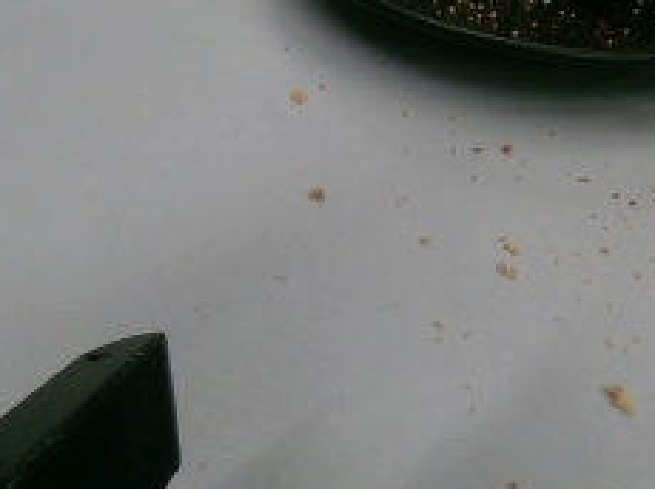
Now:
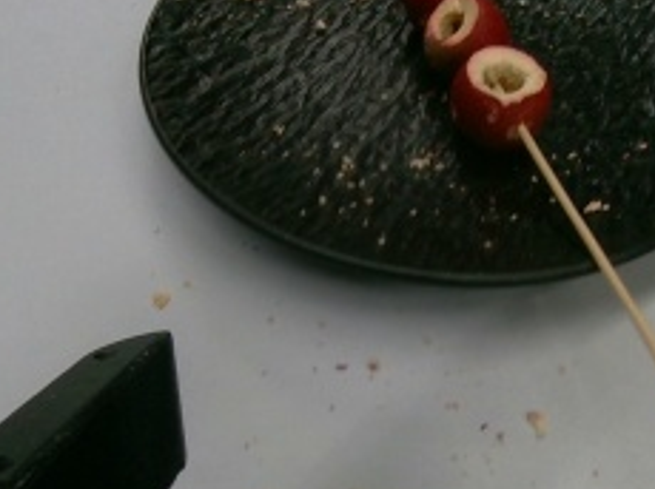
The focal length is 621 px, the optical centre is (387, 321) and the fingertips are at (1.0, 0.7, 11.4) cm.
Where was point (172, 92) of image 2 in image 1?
out of view
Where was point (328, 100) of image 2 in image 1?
out of view
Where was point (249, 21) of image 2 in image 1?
out of view
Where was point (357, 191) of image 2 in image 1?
[479, 10]
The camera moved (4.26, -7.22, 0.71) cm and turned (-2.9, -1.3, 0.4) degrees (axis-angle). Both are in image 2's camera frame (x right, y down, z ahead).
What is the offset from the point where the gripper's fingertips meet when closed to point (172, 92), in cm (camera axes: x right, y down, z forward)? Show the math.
In image 1: out of view, so can't triangulate
Depth by eye: about 19.5 cm
Right of the camera = (x - centre x) * depth / focal length = (172 - 387) * 19.5 / 621 = -6.8 cm
Down from the camera = (y - centre y) * depth / focal length = (92 - 321) * 19.5 / 621 = -7.2 cm
Offset = (right, down, depth) - fingertips = (-6.8, -7.2, 19.5) - (1.0, 0.7, 11.4) = (-7.8, -7.9, 8.1) cm
Would closing now pinch that exact spot? no
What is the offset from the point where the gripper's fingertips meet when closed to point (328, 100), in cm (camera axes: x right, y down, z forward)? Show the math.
In image 1: out of view, so can't triangulate
Depth by eye: about 21.1 cm
Right of the camera = (x - centre x) * depth / focal length = (328 - 387) * 21.1 / 621 = -2.0 cm
Down from the camera = (y - centre y) * depth / focal length = (100 - 321) * 21.1 / 621 = -7.5 cm
Offset = (right, down, depth) - fingertips = (-2.0, -7.5, 21.1) - (1.0, 0.7, 11.4) = (-3.0, -8.2, 9.7) cm
Would closing now pinch that exact spot? no
